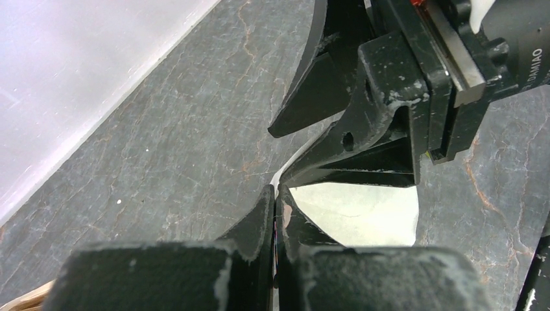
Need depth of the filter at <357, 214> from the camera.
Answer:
0.169m
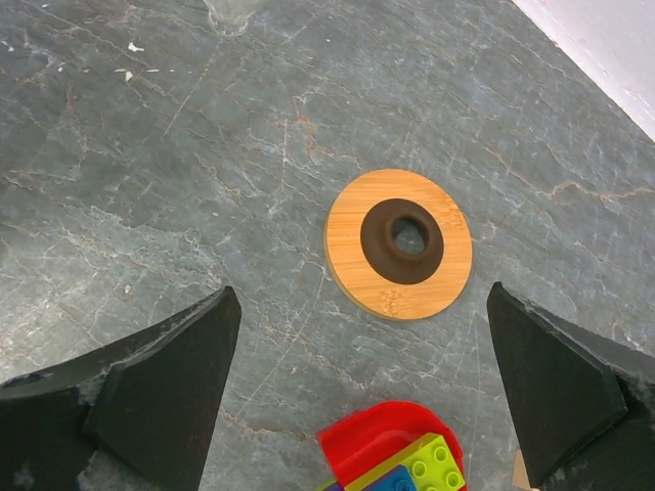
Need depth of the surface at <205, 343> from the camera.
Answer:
0.122m
